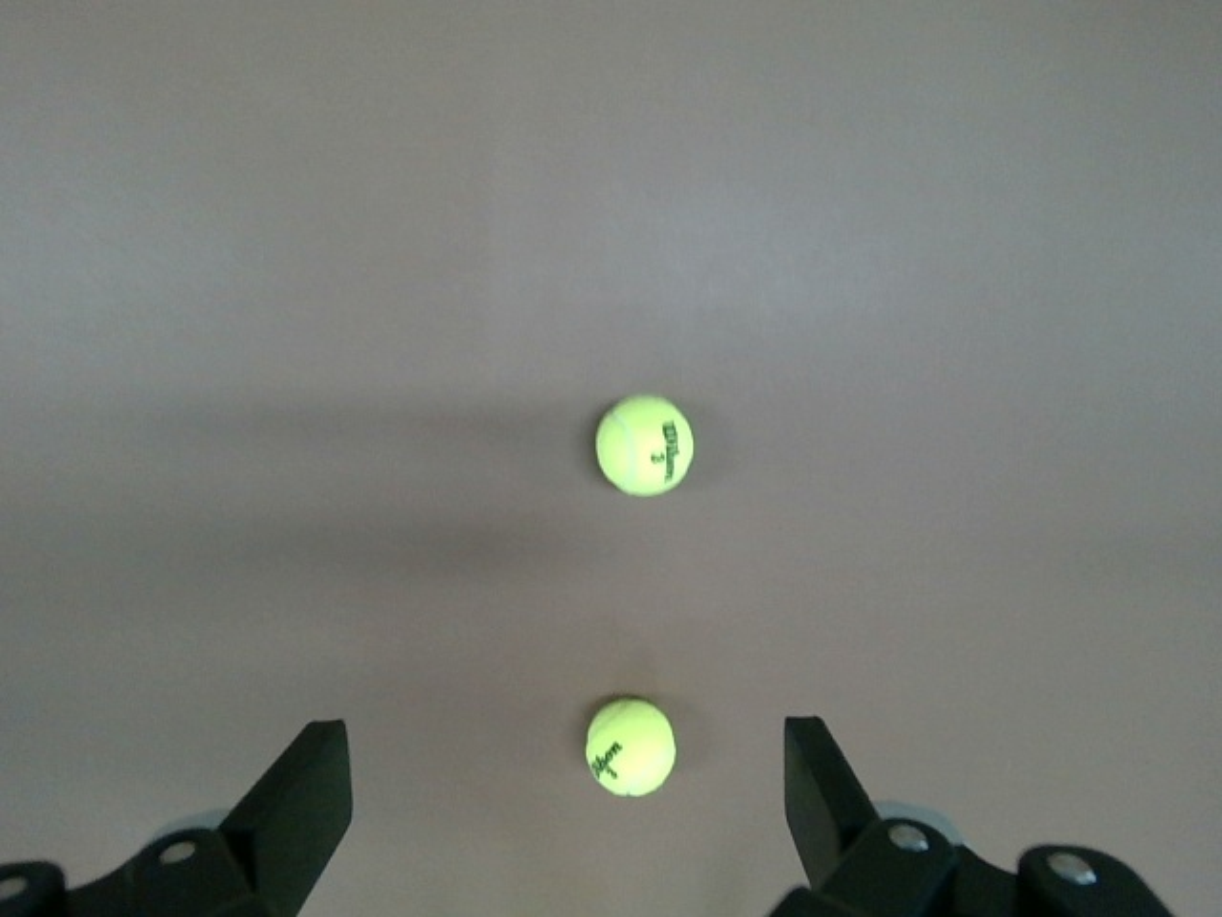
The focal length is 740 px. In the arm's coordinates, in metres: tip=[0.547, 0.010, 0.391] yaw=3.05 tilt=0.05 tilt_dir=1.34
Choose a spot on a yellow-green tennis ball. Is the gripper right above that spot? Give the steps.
Yellow-green tennis ball: pixel (642, 444)
Where the gripper would land: (598, 464)
Offset right in the picture ≈ 0.030 m
Offset up in the picture ≈ 0.017 m
Picture right, in the arm's axes = (cos(yaw), sin(yaw)) = (cos(3.05), sin(3.05)) = (-0.996, 0.091)
Picture up, in the arm's axes = (-sin(yaw), cos(yaw)) = (-0.091, -0.996)
Move = offset right × picture right + offset up × picture up = 0.030 × (-0.996, 0.091) + 0.017 × (-0.091, -0.996) = (-0.031, -0.014) m
New position = tip + move = (0.547, 0.010) + (-0.031, -0.014) = (0.516, -0.004) m
Distance to move = √((-0.031)² + (-0.014)²) = 0.034 m
Lined up (within 0.02 m)? 0.034 ≥ 0.02, so no
